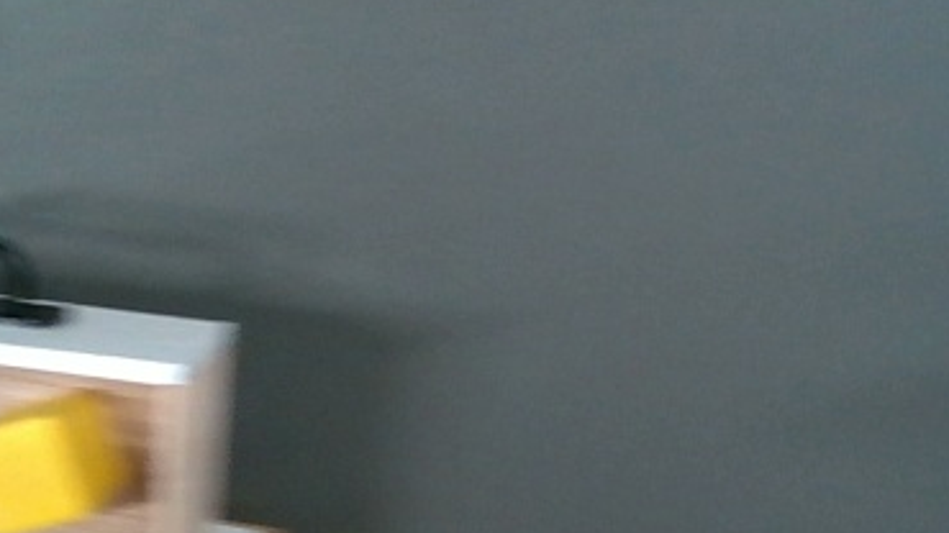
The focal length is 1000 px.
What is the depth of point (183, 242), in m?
0.576
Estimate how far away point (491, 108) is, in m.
0.556
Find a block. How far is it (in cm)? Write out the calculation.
Location: (42, 465)
Opposite edges: (18, 410), (60, 523)
Size in pixels = √((60 − 18)² + (523 − 410)²) = 121 px
True size ≈ 5.6 cm
Depth = focal length × true size / size in pixels = 1000 × 5.6 / 121 = 46.3 cm
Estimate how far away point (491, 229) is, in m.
0.576
